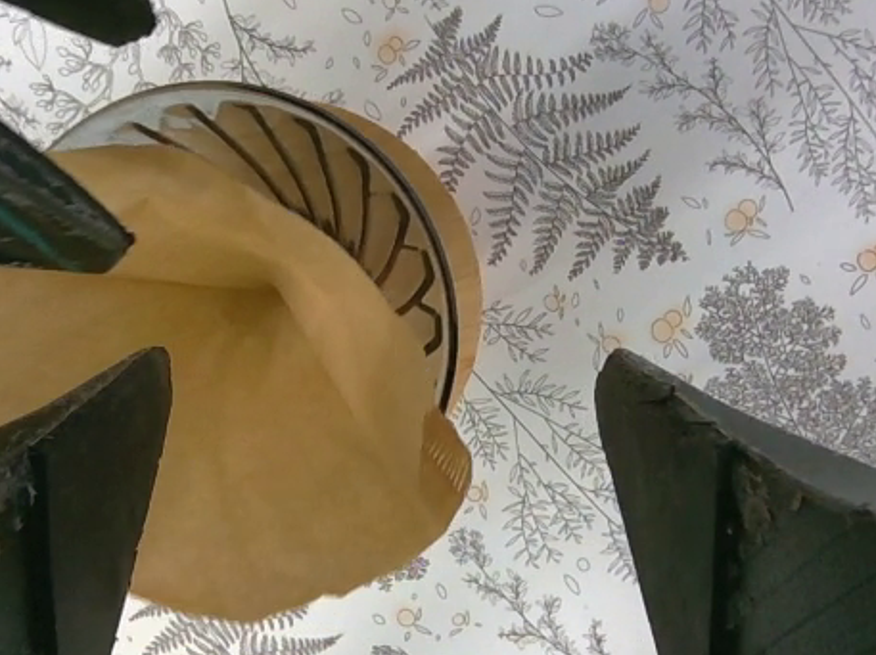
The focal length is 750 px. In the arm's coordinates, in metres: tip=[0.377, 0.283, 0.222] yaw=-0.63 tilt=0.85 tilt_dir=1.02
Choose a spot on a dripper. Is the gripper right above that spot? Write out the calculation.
Dripper: at (378, 226)
Going straight down, the gripper lands at: (380, 366)
Offset right in the picture ≈ -0.001 m
Offset up in the picture ≈ 0.029 m
Picture right, in the arm's axes = (cos(yaw), sin(yaw)) = (cos(-0.63), sin(-0.63)) = (0.808, -0.589)
Picture up, in the arm's axes = (-sin(yaw), cos(yaw)) = (0.589, 0.808)
Move = offset right × picture right + offset up × picture up = -0.001 × (0.808, -0.589) + 0.029 × (0.589, 0.808) = (0.016, 0.024) m
Goal = tip + move = (0.377, 0.283) + (0.016, 0.024) = (0.393, 0.307) m
Distance to move = √(0.016² + 0.024²) = 0.029 m
Lined up (within 0.02 m)? 0.029 ≥ 0.02, so no
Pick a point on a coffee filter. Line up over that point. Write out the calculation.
Coffee filter: at (206, 429)
Going straight down, the gripper lands at: (380, 366)
Offset right in the picture ≈ -0.047 m
Offset up in the picture ≈ -0.021 m
Picture right, in the arm's axes = (cos(yaw), sin(yaw)) = (cos(-0.63), sin(-0.63)) = (0.808, -0.589)
Picture up, in the arm's axes = (-sin(yaw), cos(yaw)) = (0.589, 0.808)
Move = offset right × picture right + offset up × picture up = -0.047 × (0.808, -0.589) + (-0.021) × (0.589, 0.808) = (-0.050, 0.011) m
Goal = tip + move = (0.377, 0.283) + (-0.050, 0.011) = (0.327, 0.294) m
Distance to move = √((-0.050)² + 0.011²) = 0.051 m
Lined up before the move (within 0.02 m)? 0.051 ≥ 0.02, so no
